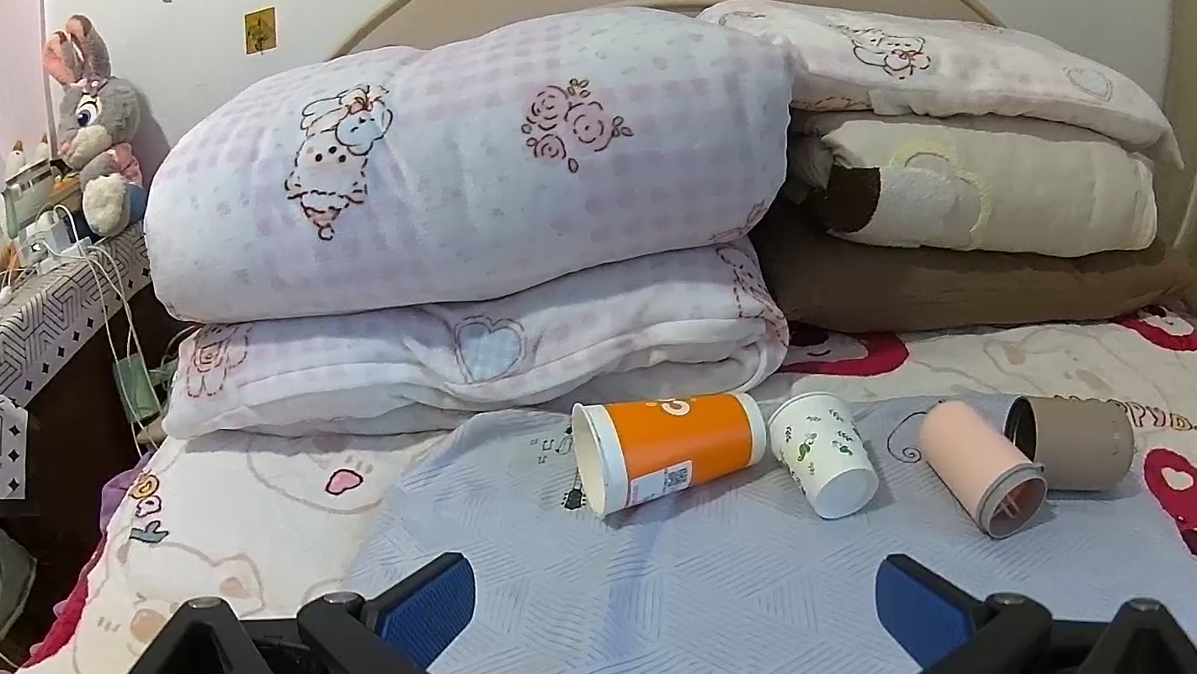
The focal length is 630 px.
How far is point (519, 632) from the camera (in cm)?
38.6
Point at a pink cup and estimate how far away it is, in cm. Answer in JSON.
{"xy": [981, 473], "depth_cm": 41.5}
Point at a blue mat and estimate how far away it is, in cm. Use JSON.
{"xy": [661, 609], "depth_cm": 40.2}
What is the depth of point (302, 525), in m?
0.483
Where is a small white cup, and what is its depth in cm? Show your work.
Location: (822, 452)
Edge pixels: (794, 397), (849, 515)
Size in the image = √((849 - 794)² + (515 - 397)²) = 130 px
Actual size ≈ 10.0 cm
Distance = focal length · actual size / size in the image = 630 · 10.0 / 130 = 48.5 cm
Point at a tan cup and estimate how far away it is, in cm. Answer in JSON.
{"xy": [1073, 445], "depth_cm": 42.1}
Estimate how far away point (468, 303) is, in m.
0.573
